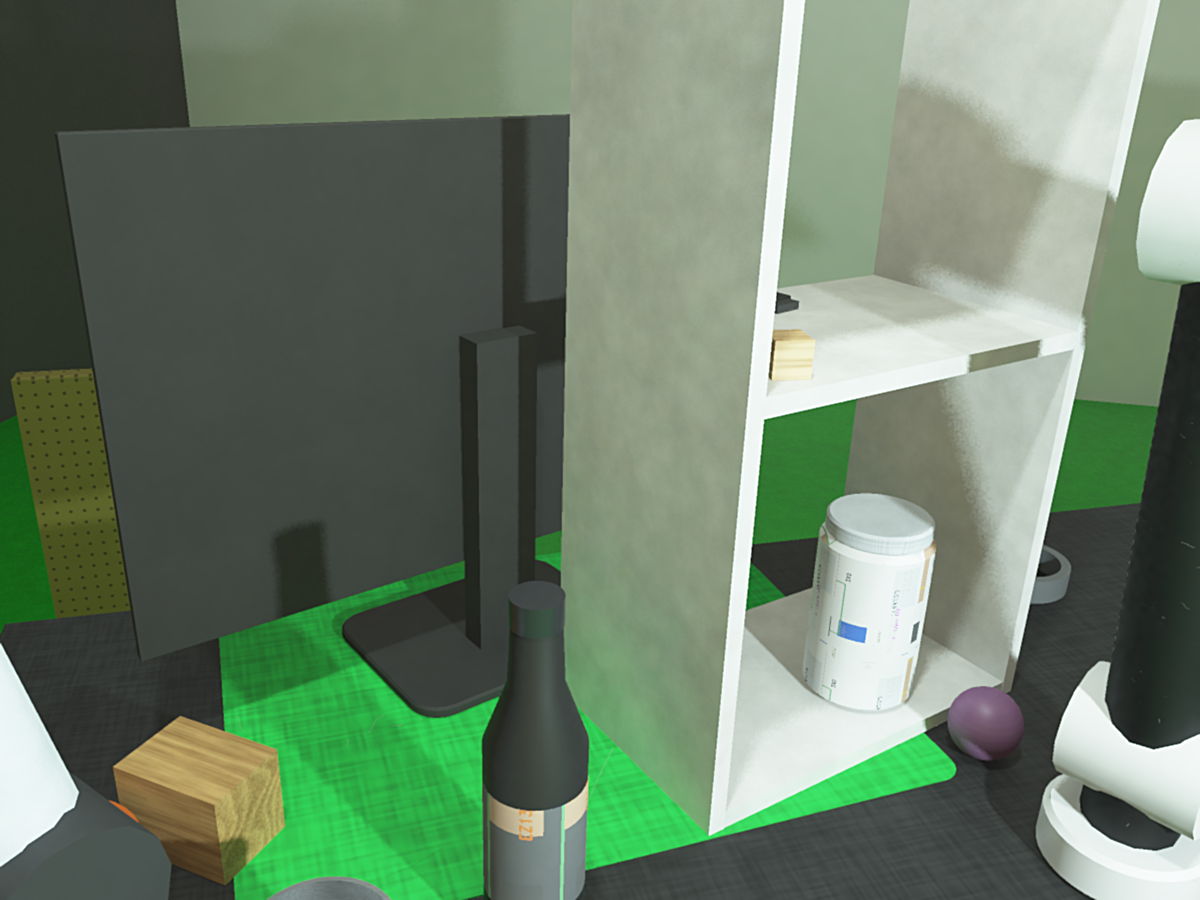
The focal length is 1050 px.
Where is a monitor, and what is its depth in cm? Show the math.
Position in the image: (330, 376)
Opposite edges: (311, 123), (328, 602)
Span in the image = sqrt((328 - 311)**2 + (602 - 123)**2) = 479 px
Real span ~ 35.4 cm
Depth = focal length * real span / span in the image = 1050 * 35.4 / 479 = 77.6 cm
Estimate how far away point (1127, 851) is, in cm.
66.5
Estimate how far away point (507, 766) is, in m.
0.56
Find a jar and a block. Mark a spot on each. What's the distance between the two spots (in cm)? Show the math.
Jar: at (868, 601), depth ~ 78.4 cm
Block: at (791, 355), depth ~ 62.5 cm
Difference across the image ~ 18.9 cm
Depth difference = 78.4 - 62.5 = 15.9 cm
Straight-line distance = sqrt(difference across the image**2 + depth difference**2) = sqrt(18.9**2 + 15.9**2) = 24.7 cm
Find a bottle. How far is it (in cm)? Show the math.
Position in the image: (535, 761)
Opposite edges: (482, 740), (588, 740)
Span in the image = 588 - 482 = 106 px
Real span ~ 5.8 cm
Depth = focal length * real span / span in the image = 1050 * 5.8 / 106 = 57.5 cm
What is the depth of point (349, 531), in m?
0.81
